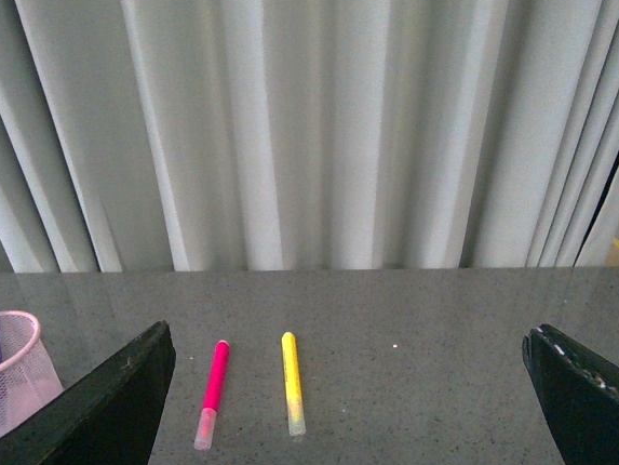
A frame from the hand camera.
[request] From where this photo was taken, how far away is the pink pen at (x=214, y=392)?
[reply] 0.437 m
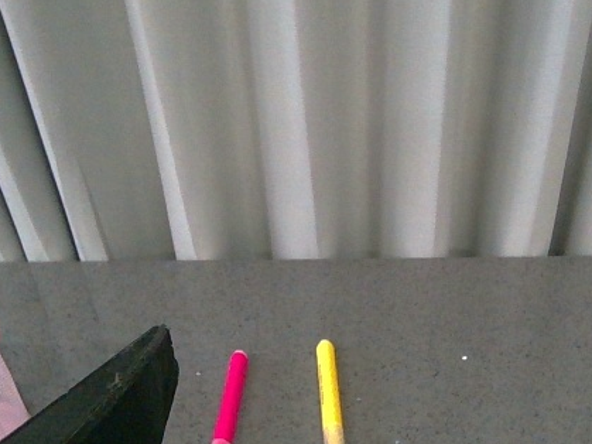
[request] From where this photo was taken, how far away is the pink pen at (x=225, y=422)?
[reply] 0.444 m
